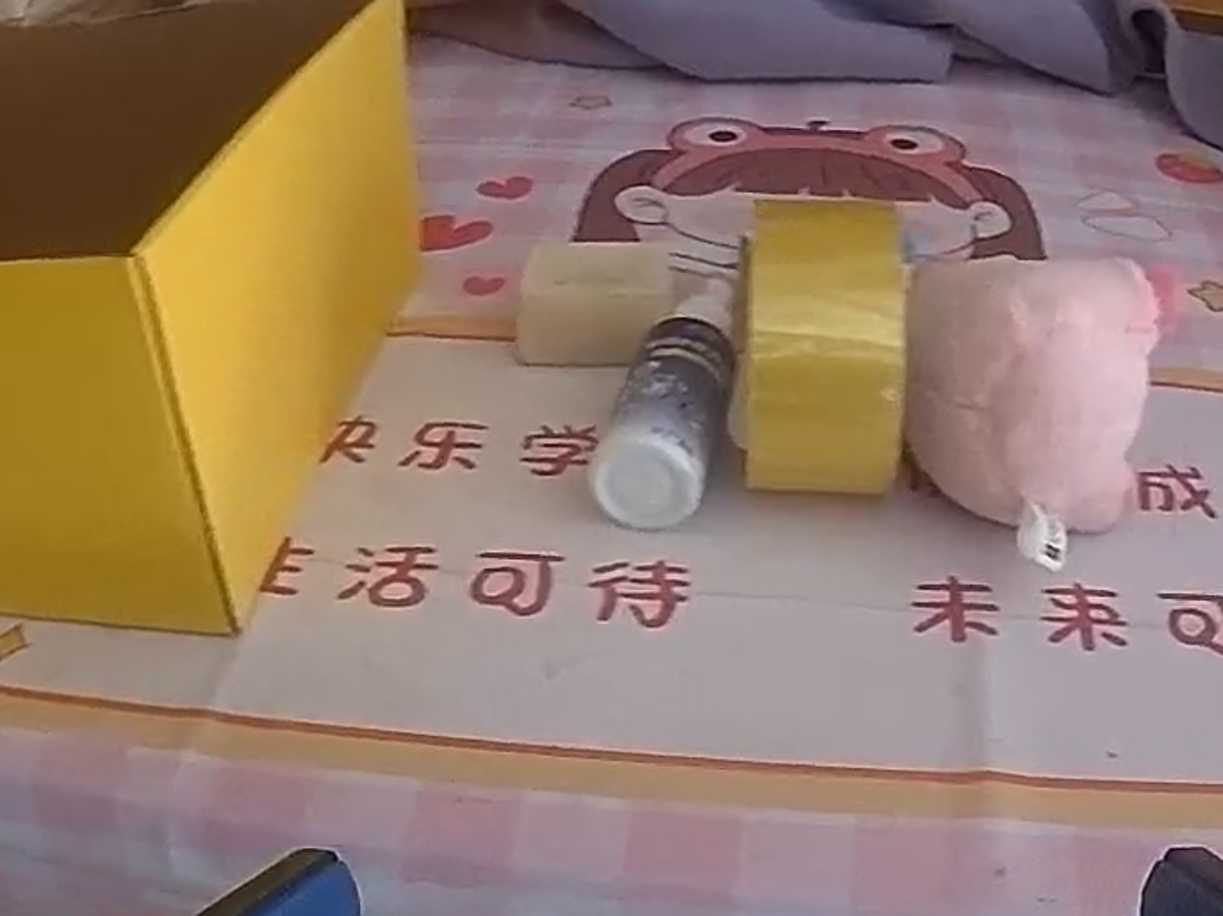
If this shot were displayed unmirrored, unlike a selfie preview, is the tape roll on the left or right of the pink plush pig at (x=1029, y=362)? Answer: left
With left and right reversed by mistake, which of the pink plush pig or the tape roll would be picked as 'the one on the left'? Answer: the pink plush pig
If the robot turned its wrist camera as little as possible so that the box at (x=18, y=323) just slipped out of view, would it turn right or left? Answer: right
